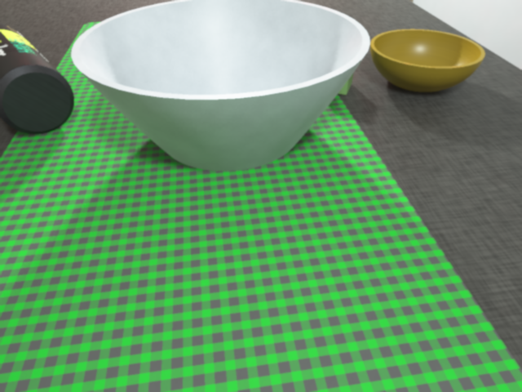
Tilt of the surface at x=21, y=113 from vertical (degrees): 0
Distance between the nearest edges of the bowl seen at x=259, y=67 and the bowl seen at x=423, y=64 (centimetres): 6.1
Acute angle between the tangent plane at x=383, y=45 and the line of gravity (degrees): 20
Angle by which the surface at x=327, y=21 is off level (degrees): 66
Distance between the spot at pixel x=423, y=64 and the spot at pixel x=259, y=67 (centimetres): 16.9
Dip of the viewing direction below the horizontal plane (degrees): 40
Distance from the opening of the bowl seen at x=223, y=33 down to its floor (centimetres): 7.0
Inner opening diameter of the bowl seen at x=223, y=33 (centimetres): 18.1
